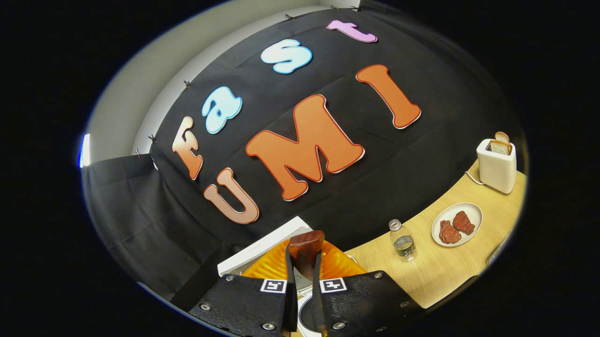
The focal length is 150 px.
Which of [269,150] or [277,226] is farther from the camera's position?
[277,226]

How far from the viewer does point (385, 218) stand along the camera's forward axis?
21.51 inches

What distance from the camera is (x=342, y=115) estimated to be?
476mm

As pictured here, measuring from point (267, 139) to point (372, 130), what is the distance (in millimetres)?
382

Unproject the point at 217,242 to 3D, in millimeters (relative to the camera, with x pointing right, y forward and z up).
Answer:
(-531, 736, -506)

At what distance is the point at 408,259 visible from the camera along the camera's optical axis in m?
0.304

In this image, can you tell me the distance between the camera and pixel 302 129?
50.7 centimetres

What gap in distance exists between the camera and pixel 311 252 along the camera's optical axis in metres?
0.101

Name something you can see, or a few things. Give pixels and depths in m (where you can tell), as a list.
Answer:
- water bottle [403, 240]
- spoon handle [305, 244]: 0.102 m

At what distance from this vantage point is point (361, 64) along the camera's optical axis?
1.331 ft

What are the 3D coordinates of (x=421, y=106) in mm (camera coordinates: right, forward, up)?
(473, 403, 295)

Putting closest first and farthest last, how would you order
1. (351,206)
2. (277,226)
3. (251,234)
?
(351,206), (277,226), (251,234)

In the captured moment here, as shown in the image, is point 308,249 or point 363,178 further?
point 363,178

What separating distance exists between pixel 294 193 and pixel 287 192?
0.030 m

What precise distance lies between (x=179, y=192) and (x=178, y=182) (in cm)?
7.7

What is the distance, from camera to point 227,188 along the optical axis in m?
0.643

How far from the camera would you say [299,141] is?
51.8 cm

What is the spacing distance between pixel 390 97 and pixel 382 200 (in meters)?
0.458
